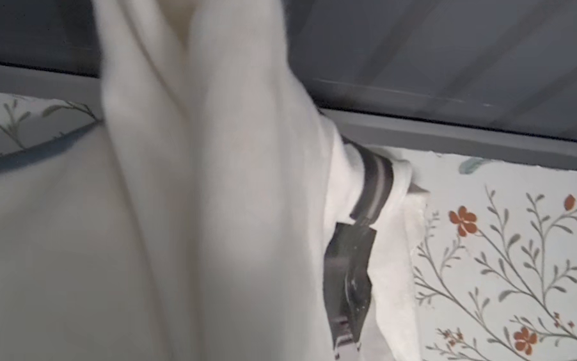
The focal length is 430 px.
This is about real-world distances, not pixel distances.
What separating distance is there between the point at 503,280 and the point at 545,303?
31mm

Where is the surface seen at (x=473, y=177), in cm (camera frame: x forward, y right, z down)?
(29.6, 11.5, 0.1)

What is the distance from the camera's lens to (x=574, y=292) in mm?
292

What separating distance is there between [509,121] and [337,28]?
161 mm

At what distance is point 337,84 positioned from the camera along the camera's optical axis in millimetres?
287

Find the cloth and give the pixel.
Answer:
(80, 326)

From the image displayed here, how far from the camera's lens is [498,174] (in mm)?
302

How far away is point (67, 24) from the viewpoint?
23.0 cm

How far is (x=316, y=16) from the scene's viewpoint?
23.3 centimetres

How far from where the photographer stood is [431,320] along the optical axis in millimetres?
259

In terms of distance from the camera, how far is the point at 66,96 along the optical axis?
23.9cm

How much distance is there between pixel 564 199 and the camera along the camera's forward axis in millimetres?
311

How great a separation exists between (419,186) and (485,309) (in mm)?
80

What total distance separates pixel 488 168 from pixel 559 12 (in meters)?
0.09

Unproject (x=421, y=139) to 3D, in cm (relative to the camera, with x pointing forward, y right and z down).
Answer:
(30.3, 8.4, -2.3)
